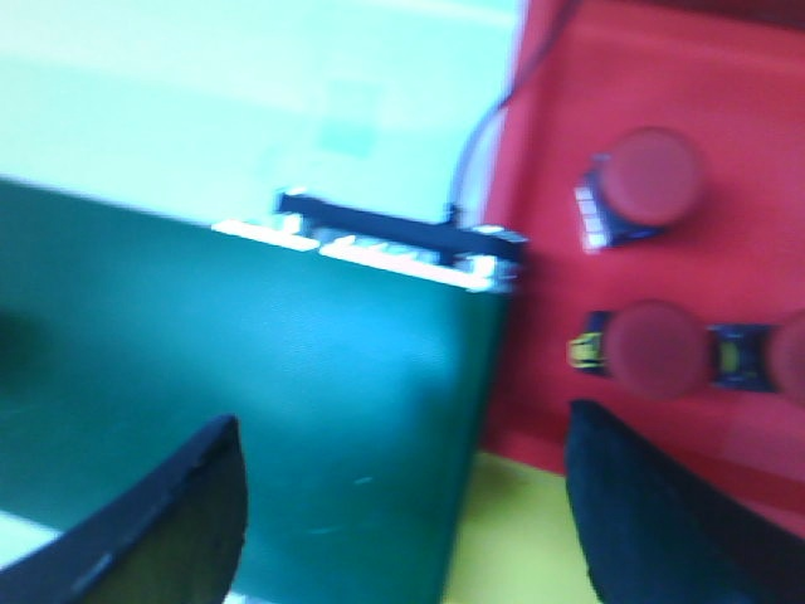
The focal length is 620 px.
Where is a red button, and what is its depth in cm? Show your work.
Pixel: (655, 342)
Opposite edges: (651, 301), (661, 398)
Apparent span = sqrt((661 - 651)^2 + (398 - 301)^2) = 98 px
Actual span ≈ 3.6 cm
Depth = focal length * actual span / apparent span = 620 * 3.6 / 98 = 22.8 cm
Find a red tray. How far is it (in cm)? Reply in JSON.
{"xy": [717, 78], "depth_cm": 31.0}
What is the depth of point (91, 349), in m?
0.271
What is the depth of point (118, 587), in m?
0.068
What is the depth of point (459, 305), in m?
0.251
